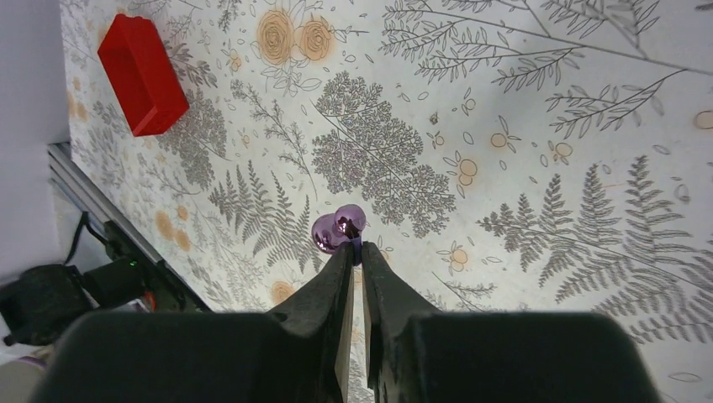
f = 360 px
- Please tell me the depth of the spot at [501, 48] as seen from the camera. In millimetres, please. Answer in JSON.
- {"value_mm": 195}
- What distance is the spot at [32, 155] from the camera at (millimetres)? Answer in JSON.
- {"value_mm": 621}
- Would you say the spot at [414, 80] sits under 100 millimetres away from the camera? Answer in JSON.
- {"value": false}
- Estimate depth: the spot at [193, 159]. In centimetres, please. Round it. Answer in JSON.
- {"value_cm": 38}
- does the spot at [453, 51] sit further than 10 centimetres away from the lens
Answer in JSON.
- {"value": true}
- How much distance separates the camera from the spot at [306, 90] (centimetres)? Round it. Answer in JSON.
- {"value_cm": 28}
